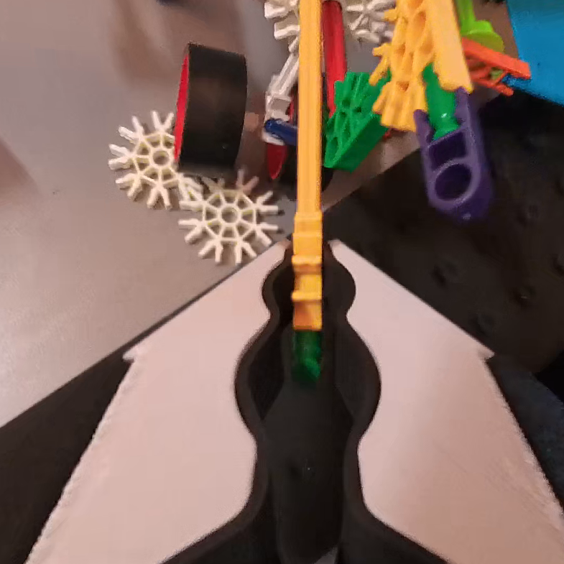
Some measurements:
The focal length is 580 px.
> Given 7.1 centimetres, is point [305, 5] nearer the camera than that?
No
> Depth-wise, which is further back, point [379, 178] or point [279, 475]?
Point [379, 178]
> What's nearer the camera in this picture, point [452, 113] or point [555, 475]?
Point [555, 475]
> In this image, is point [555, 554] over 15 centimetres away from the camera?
No
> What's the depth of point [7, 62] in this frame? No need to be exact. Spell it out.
Twenty-three centimetres
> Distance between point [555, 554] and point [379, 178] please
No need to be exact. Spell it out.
Eighteen centimetres
